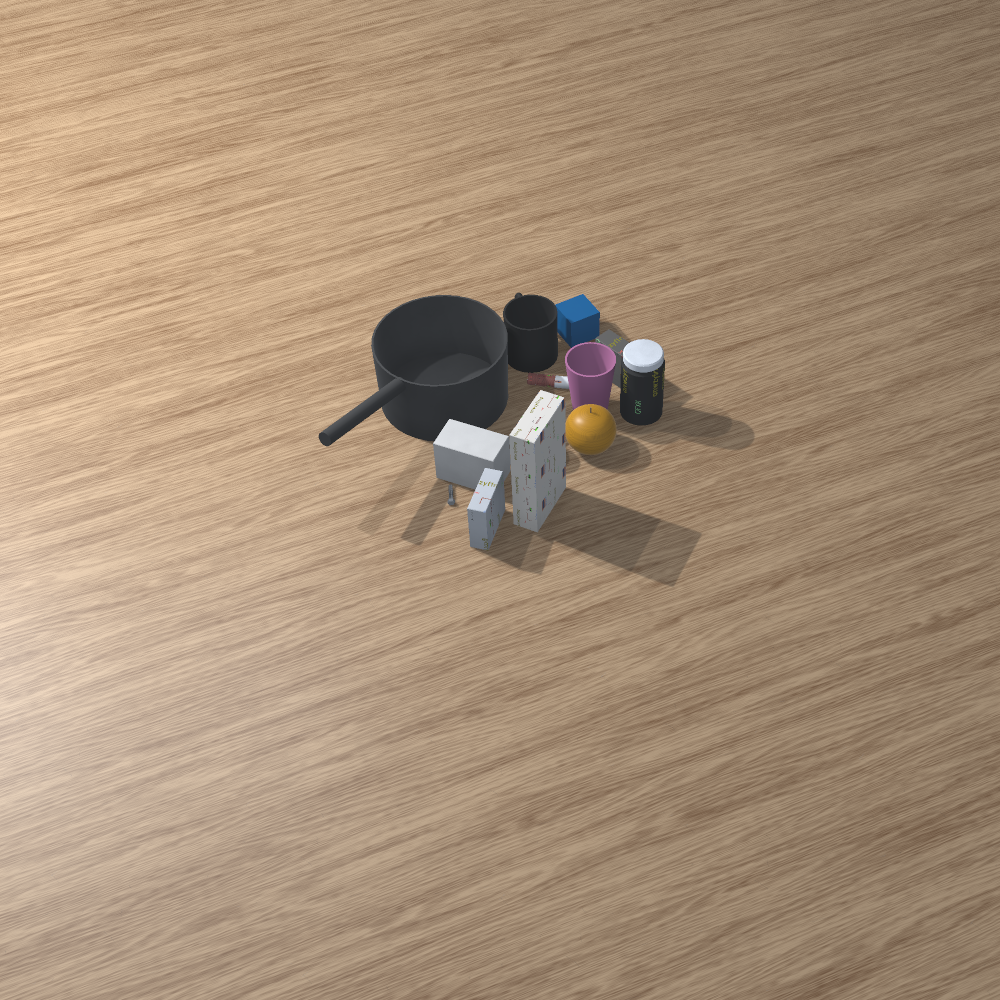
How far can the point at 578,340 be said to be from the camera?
7.803 feet

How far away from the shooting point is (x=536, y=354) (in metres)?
2.321

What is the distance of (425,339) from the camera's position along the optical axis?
2356 millimetres

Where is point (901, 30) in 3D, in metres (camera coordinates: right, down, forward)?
(0.777, -0.908, 2.958)

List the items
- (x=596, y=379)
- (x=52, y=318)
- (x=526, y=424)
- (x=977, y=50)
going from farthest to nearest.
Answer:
(x=977, y=50) → (x=52, y=318) → (x=596, y=379) → (x=526, y=424)

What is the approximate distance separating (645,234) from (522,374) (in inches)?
15.54

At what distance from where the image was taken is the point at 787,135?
2.740 meters

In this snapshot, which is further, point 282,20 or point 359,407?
point 282,20

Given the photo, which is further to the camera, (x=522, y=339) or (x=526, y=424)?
(x=522, y=339)

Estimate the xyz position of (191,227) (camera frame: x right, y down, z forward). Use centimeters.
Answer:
(-53.0, -46.8, 262.7)

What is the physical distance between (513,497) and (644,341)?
0.312 m

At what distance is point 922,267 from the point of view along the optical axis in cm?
248.0

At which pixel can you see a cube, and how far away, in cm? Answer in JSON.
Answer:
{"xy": [578, 320], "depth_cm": 234.8}

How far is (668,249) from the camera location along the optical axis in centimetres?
253.6

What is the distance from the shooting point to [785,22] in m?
2.994

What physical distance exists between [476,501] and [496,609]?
0.149 meters

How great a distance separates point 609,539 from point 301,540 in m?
0.429

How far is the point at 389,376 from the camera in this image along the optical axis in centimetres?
219.4
